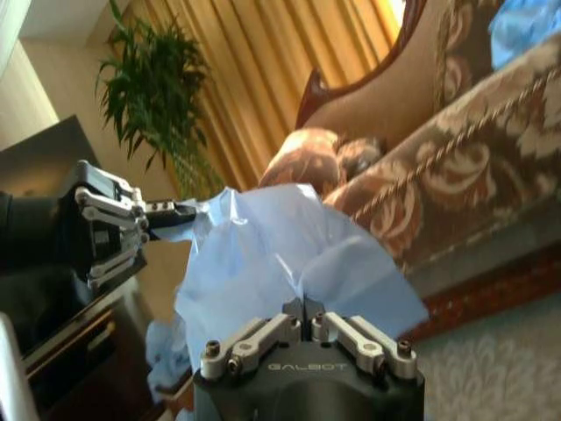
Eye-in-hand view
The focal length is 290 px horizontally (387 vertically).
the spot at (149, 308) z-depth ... 2.250m.
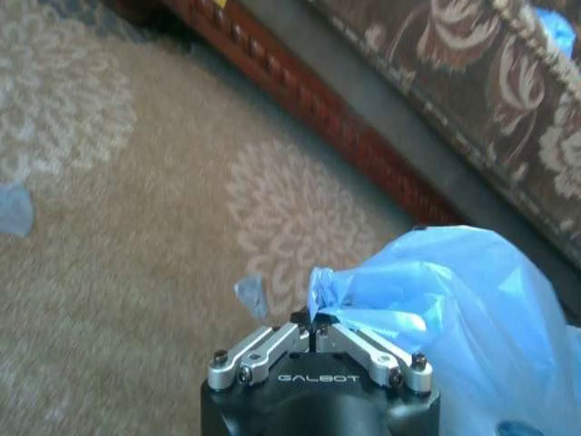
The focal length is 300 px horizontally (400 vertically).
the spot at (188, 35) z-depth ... 0.747m.
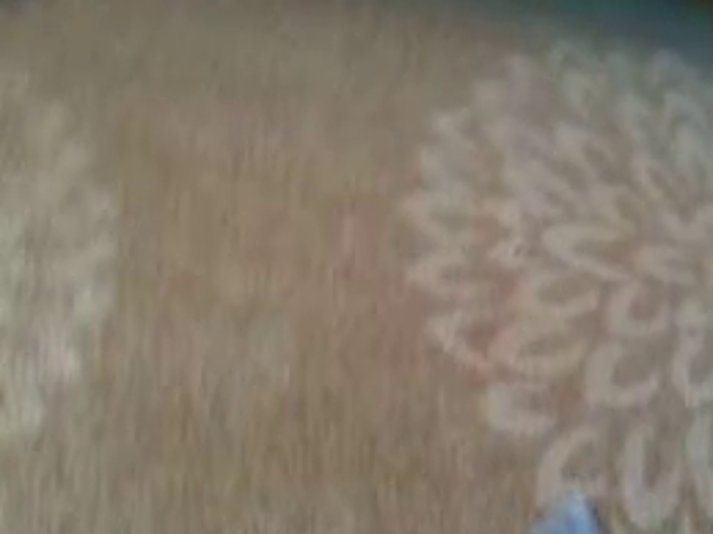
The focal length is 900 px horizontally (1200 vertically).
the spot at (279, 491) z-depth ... 0.438m.
